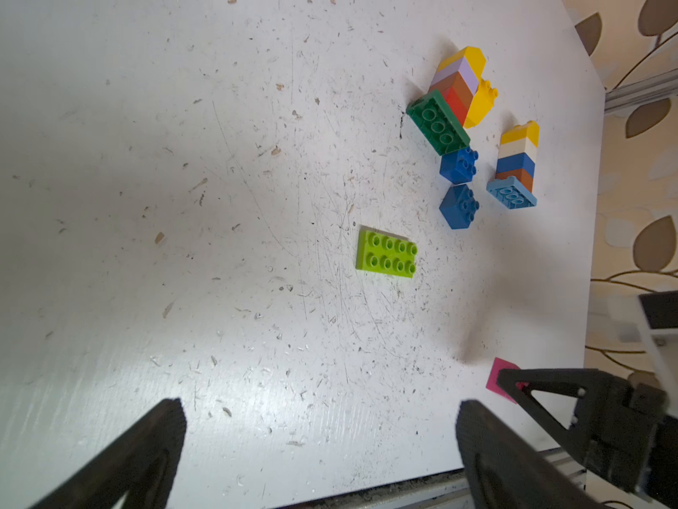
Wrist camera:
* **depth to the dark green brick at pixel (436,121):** 28.0 cm
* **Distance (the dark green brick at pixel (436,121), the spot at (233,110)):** 19.2 cm
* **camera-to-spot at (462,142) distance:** 29.1 cm
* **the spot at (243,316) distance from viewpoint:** 18.5 cm
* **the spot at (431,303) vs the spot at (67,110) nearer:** the spot at (67,110)
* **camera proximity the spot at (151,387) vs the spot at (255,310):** the spot at (151,387)
